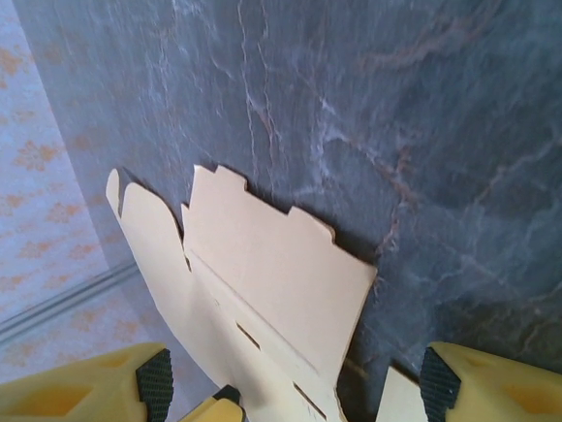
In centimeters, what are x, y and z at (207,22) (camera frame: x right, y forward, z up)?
(-2.2, 11.5, 5.7)

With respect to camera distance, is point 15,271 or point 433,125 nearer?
point 433,125

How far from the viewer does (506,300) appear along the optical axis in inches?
2.87

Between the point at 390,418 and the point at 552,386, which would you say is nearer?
the point at 552,386

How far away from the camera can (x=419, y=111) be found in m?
0.071

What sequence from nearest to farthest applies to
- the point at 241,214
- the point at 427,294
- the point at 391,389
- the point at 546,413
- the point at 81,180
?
the point at 546,413 → the point at 427,294 → the point at 391,389 → the point at 241,214 → the point at 81,180

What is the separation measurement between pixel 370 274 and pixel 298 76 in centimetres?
5.4

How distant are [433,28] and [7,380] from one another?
94.3 centimetres

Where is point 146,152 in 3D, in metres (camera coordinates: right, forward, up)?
(-0.078, 0.224, 0.034)

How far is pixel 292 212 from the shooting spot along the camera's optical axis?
120 mm

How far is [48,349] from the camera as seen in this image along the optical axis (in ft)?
2.564

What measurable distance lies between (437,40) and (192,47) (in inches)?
3.56

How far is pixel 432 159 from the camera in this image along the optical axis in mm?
73

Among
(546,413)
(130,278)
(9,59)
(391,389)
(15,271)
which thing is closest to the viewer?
(546,413)

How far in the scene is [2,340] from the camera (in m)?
0.758

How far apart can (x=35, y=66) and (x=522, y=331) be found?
499 mm

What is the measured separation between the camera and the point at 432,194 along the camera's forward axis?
3.01 inches

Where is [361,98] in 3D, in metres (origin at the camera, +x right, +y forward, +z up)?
(0.017, 0.081, 0.024)

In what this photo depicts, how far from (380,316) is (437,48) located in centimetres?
7.5

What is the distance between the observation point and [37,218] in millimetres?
601

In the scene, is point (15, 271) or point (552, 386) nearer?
point (552, 386)

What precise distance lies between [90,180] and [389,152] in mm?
455

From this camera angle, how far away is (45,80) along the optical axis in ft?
1.319
